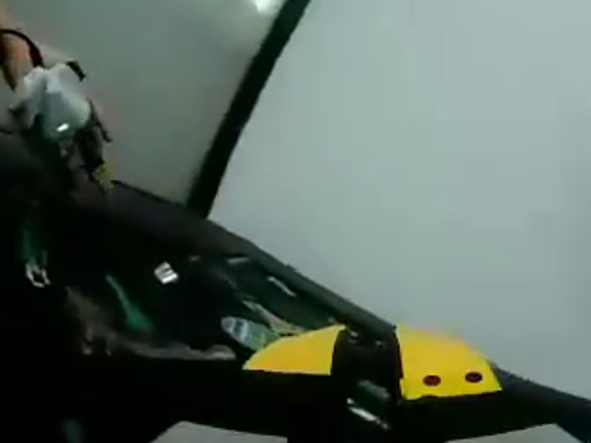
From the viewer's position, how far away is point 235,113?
107.7cm

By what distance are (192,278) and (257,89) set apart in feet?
2.694

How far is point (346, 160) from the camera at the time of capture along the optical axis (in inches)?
32.58

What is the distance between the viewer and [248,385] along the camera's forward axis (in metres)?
0.083

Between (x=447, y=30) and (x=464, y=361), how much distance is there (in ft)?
2.670

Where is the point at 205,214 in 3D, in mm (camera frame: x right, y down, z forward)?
(-253, -13, 1095)

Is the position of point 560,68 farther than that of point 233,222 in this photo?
No

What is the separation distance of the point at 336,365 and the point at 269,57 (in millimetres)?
1092

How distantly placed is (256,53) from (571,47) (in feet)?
2.732

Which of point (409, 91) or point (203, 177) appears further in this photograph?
point (203, 177)

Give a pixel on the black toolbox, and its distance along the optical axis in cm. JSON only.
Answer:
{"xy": [169, 282], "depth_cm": 32.7}

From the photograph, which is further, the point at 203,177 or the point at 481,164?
the point at 203,177

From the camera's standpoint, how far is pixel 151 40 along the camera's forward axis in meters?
0.853

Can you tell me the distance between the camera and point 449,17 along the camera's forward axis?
720mm

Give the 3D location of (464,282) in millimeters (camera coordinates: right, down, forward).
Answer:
(274, 110, 614)

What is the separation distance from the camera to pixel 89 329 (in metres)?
0.187

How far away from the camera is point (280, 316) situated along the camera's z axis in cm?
36.6

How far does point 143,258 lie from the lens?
1.161 ft
